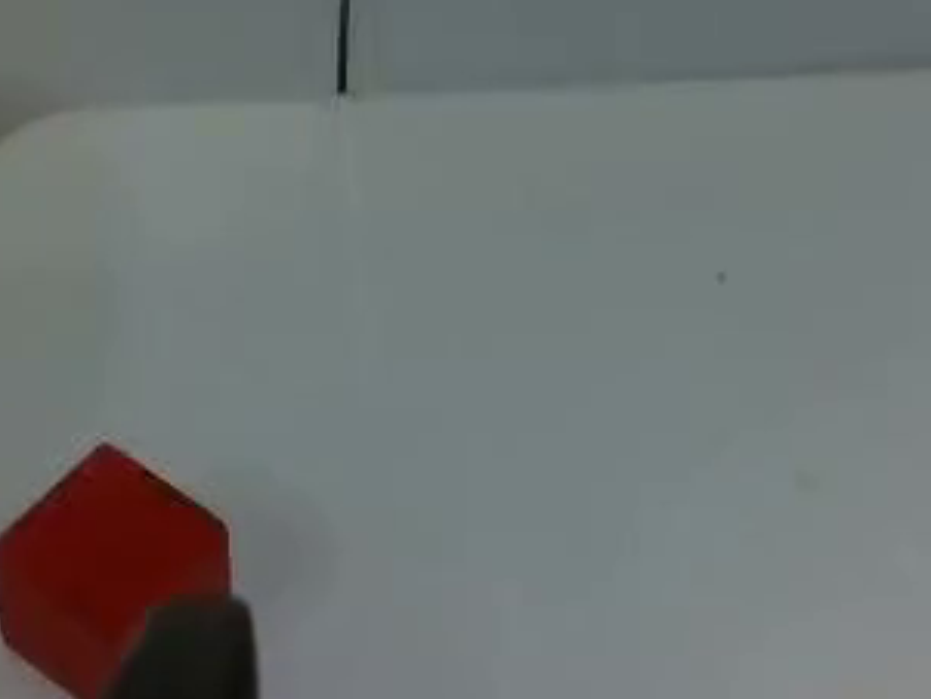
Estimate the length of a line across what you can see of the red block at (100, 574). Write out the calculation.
Physical size ≈ 6.8 cm
Edges: (17, 651), (187, 497)
Size in pixels = √((187 − 17)² + (651 − 497)²) = 229 px
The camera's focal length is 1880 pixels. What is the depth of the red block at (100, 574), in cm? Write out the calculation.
Depth = focal length × physical size ÷ size in pixels = 1880 × 6.8 ÷ 229 = 55.8 cm
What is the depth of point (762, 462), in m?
0.611
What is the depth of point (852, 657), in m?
0.558
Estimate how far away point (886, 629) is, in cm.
56.6
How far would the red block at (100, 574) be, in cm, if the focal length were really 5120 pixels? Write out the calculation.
Depth = focal length × physical size ÷ size in pixels = 5120 × 6.8 ÷ 229 = 152.0 cm
